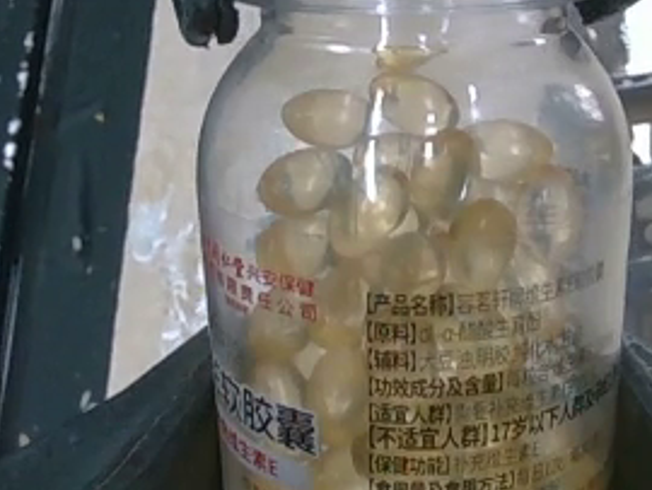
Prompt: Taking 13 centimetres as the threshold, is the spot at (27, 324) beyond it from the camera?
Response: Yes.

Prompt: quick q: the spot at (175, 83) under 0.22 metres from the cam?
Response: No.

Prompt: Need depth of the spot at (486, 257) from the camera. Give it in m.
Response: About 0.092 metres.

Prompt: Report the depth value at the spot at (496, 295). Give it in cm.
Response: About 9.3 centimetres.

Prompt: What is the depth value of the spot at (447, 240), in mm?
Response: About 92 millimetres.

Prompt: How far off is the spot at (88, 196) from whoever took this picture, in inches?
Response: About 12.9 inches.

